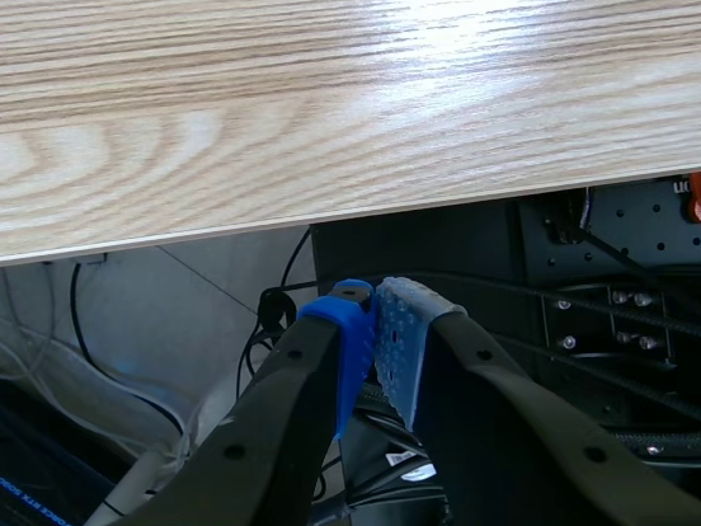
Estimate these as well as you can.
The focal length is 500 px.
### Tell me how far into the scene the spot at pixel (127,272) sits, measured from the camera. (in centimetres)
84.4 centimetres

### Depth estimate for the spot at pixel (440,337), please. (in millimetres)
95 millimetres

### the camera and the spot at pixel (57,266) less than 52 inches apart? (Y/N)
Y

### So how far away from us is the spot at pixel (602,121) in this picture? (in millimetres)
156 millimetres

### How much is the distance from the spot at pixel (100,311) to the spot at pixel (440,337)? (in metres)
0.870 metres

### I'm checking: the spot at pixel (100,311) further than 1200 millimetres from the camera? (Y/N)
N

